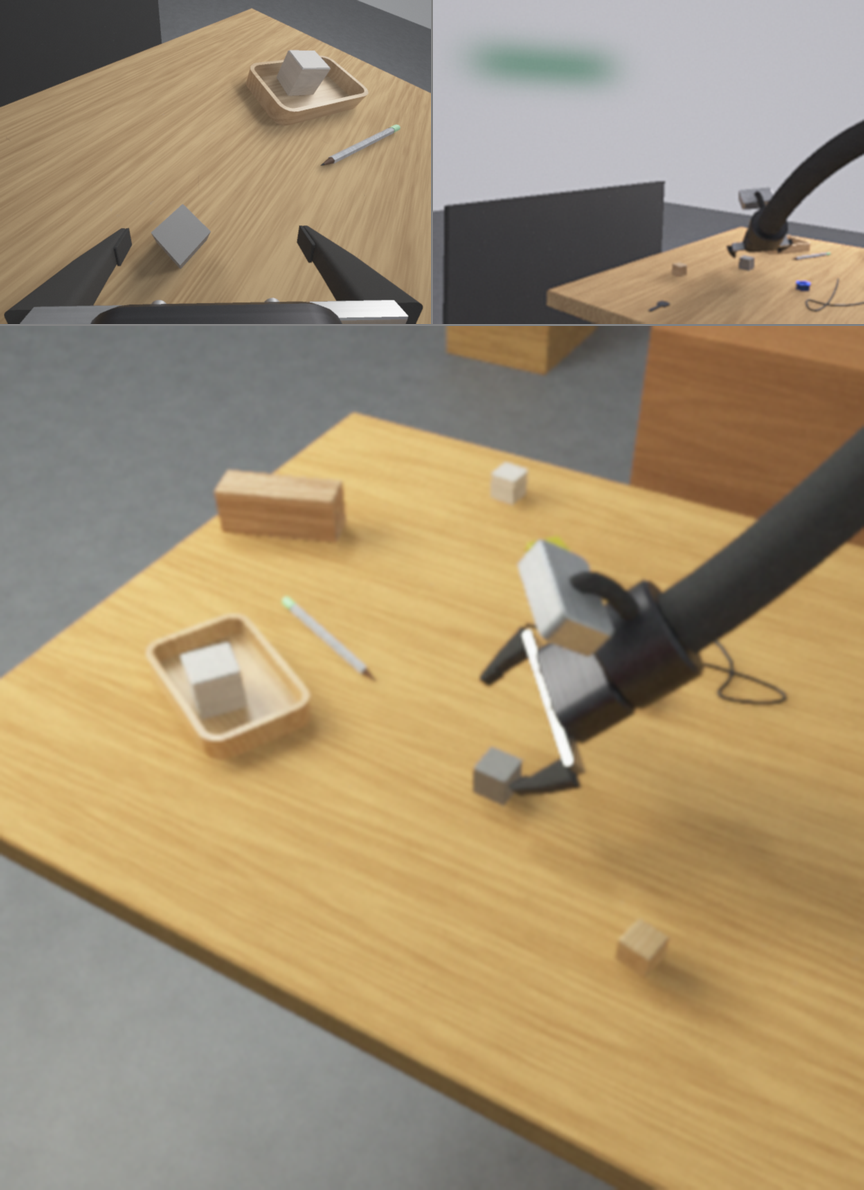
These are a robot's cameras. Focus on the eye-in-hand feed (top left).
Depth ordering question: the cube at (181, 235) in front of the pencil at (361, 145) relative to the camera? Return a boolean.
true
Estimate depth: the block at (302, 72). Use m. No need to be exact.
roughly 0.22 metres
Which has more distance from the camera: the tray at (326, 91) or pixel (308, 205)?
the tray at (326, 91)
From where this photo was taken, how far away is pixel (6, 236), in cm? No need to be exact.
roughly 13 centimetres
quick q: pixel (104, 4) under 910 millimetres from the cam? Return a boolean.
true
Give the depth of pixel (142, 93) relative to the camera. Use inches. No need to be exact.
roughly 9 inches
